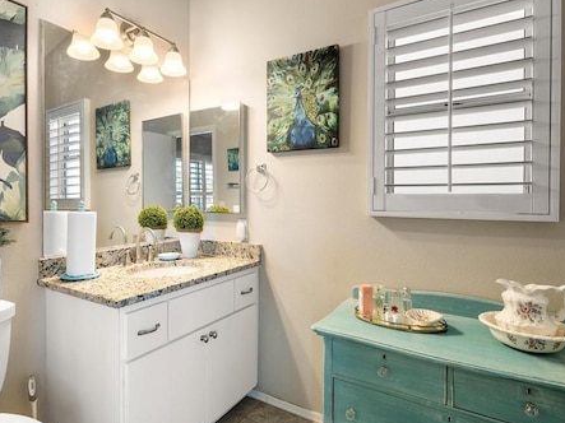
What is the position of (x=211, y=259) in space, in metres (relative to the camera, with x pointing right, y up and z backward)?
(-0.47, -0.30, -2.15)

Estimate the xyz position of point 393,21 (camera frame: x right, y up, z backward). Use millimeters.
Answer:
(524, 925, -1714)

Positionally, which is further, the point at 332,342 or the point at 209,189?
the point at 209,189

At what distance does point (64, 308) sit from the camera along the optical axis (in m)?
1.43

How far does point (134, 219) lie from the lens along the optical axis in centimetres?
199

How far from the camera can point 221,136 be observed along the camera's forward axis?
221 centimetres

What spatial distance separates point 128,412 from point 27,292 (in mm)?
701

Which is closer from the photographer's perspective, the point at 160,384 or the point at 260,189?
the point at 160,384

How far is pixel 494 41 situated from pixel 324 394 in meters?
1.65

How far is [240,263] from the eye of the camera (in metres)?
2.02

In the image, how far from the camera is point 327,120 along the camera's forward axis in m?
1.89

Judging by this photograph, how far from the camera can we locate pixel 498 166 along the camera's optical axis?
1534mm

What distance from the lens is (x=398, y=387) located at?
137 centimetres

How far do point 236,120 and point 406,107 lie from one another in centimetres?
99

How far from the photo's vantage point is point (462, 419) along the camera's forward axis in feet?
4.22

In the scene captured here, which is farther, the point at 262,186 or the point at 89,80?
the point at 262,186

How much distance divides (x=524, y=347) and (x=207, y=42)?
2.36 meters

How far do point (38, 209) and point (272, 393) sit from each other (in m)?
1.69

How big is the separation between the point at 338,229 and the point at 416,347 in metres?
0.73

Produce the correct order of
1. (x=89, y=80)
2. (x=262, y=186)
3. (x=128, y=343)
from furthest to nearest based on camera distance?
1. (x=262, y=186)
2. (x=89, y=80)
3. (x=128, y=343)

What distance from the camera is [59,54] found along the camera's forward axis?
1543 millimetres

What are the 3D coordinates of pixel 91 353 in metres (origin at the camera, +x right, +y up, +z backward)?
(-0.80, -0.59, -1.35)

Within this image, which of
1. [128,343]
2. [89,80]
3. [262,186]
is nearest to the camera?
[128,343]
